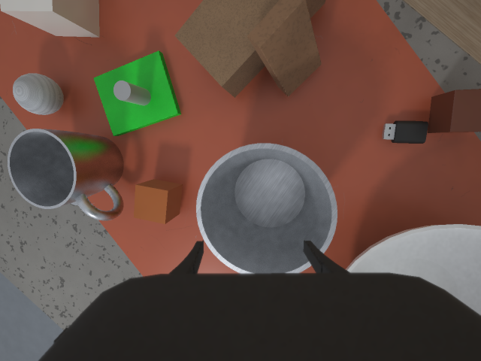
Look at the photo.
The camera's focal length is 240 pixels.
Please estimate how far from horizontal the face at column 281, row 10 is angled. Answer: 24 deg
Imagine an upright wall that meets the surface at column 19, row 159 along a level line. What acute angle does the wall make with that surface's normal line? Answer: 89 deg
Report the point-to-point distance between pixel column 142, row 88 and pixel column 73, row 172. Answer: 135 mm
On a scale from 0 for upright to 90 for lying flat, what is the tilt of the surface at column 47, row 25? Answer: 0 deg
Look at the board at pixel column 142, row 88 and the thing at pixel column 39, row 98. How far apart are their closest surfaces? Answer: 40 mm
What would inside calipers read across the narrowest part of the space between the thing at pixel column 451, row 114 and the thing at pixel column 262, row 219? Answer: 110 mm
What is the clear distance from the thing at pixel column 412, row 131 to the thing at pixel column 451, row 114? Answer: 5 mm
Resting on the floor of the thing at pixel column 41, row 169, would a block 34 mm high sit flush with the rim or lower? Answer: Yes
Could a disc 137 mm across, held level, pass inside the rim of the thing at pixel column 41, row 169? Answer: No
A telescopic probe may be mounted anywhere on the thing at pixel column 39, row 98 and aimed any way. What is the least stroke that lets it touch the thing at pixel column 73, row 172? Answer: 34 mm
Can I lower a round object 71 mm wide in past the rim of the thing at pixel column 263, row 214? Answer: Yes
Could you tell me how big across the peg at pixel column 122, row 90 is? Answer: 18 mm
